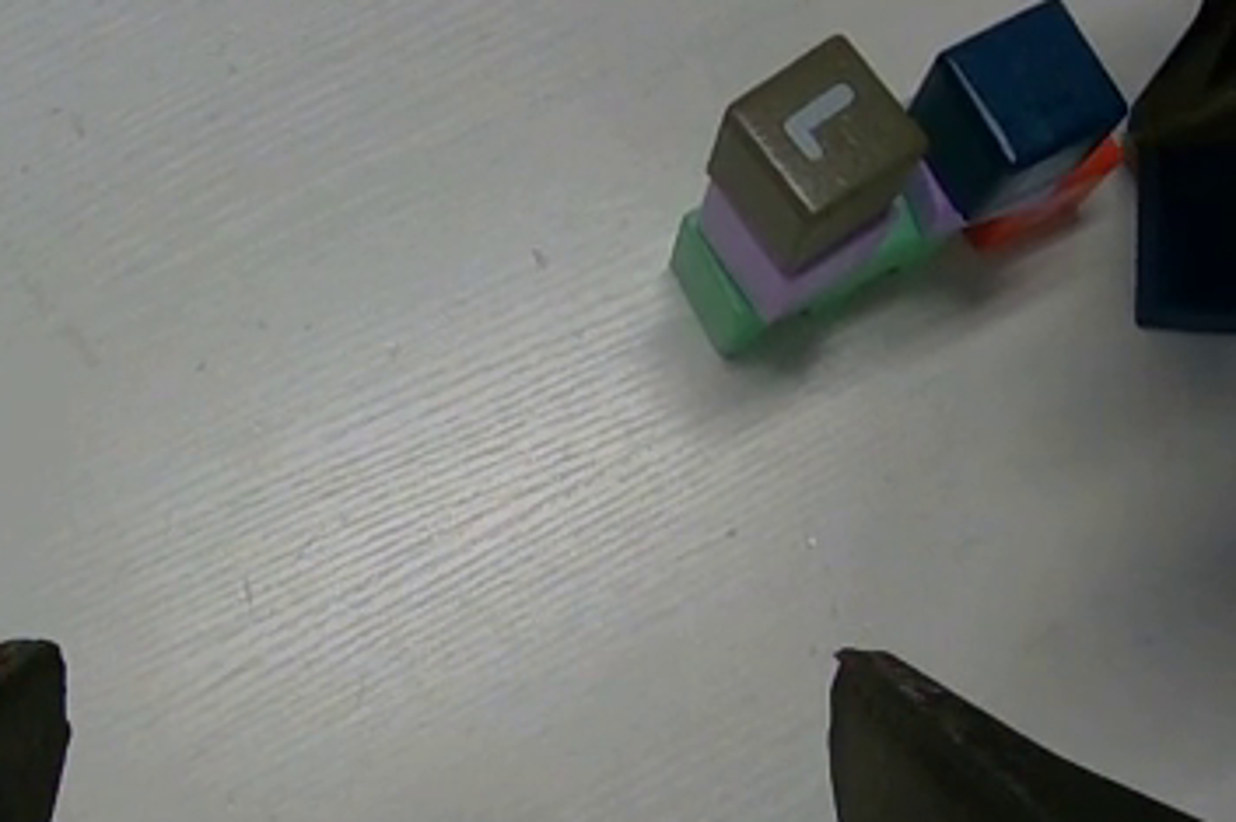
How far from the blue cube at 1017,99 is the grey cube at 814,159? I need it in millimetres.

~51 millimetres

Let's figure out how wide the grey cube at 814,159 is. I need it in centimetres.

I'd estimate 3.6 centimetres.

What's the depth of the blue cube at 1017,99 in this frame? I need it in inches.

Somewhere near 10.9 inches.

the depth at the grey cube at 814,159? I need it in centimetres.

I'd estimate 26.1 centimetres.

